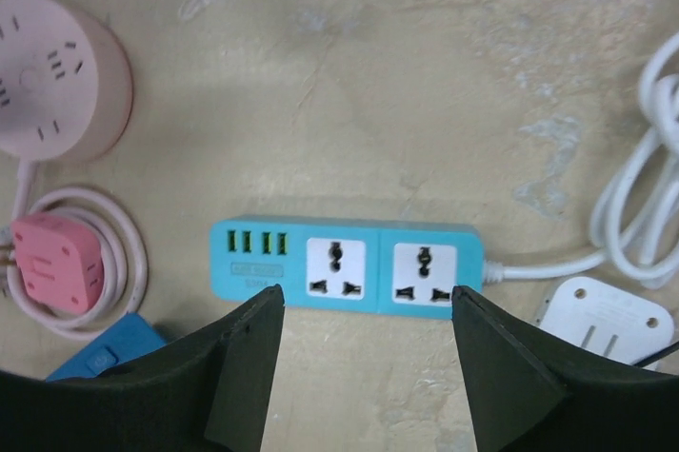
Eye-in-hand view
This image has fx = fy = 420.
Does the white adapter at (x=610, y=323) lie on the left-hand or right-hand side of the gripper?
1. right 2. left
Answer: 1. right
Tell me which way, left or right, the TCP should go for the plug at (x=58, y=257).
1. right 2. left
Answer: 2. left
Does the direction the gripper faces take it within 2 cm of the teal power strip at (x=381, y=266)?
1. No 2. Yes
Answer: 1. No
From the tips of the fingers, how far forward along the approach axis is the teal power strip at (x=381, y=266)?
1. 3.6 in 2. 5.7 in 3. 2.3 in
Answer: 3. 2.3 in
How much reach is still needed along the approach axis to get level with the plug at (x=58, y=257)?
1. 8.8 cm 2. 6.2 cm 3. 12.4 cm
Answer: 1. 8.8 cm
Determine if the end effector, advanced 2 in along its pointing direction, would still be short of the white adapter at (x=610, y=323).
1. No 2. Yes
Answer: 1. No
